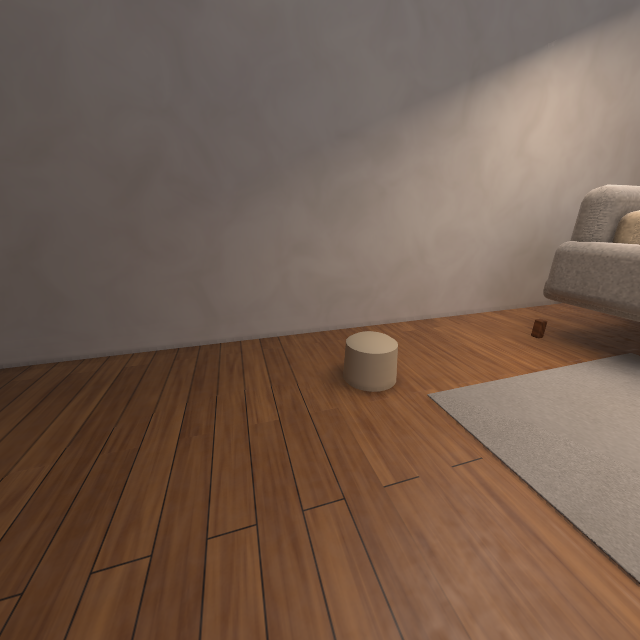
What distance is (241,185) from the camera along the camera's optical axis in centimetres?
176.7

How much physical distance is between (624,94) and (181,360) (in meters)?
4.15

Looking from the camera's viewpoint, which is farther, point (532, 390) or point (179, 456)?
point (532, 390)

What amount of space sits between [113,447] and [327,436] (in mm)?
856

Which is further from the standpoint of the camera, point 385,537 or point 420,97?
point 420,97

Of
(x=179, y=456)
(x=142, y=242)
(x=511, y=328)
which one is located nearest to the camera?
(x=179, y=456)

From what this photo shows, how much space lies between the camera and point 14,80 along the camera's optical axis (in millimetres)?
1344

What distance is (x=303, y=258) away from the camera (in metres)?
2.03

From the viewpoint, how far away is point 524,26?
1959 mm

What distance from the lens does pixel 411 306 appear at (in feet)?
8.04

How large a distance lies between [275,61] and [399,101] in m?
0.83

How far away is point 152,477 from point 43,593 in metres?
0.34

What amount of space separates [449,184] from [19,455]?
2895 millimetres

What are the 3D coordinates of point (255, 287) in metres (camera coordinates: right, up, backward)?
(-0.460, 0.232, -2.000)

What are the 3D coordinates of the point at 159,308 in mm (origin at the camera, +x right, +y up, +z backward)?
(-1065, 76, -1860)

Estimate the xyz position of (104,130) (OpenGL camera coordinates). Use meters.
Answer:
(-1.150, 1.011, -1.496)

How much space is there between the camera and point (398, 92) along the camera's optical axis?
1859 mm

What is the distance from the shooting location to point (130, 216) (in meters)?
1.65

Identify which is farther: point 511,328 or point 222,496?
point 511,328

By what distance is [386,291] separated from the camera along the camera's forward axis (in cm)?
232.7

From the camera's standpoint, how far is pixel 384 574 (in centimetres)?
71.6

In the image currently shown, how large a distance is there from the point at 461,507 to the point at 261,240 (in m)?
1.75

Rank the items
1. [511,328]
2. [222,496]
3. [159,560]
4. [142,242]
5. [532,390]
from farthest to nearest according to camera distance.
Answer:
[511,328]
[142,242]
[532,390]
[222,496]
[159,560]
